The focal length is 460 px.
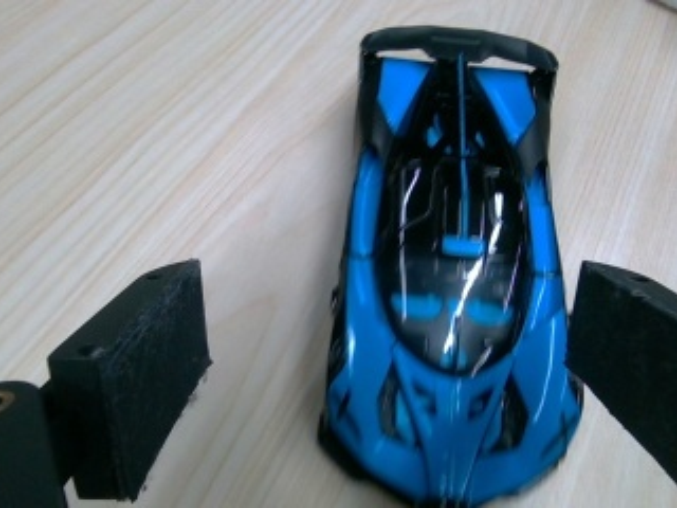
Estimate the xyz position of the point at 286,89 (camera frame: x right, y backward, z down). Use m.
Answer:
(-0.022, -0.193, -0.069)

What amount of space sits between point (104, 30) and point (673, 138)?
249 millimetres

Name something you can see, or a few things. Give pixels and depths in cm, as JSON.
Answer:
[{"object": "blue toy car", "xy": [453, 295], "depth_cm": 12.6}]

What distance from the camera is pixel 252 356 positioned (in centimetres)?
14.4

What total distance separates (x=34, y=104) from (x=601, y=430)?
23.8cm

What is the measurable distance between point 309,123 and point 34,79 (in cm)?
11.8

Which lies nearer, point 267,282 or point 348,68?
point 267,282

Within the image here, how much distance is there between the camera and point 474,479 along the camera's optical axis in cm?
11.5

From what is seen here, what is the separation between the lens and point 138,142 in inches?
7.08

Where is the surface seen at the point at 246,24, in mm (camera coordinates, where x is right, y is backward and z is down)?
(-42, -210, -105)

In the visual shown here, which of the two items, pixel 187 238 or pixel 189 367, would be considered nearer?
pixel 189 367

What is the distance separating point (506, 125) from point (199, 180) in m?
0.110

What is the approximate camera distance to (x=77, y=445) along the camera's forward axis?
0.210 ft

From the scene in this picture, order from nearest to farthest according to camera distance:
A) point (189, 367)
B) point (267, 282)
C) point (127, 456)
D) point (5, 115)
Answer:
point (127, 456) < point (189, 367) < point (267, 282) < point (5, 115)

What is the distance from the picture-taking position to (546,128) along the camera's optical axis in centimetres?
15.3

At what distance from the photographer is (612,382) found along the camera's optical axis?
0.083 metres

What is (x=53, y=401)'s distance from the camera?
0.208 ft

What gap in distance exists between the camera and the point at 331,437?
0.123 m
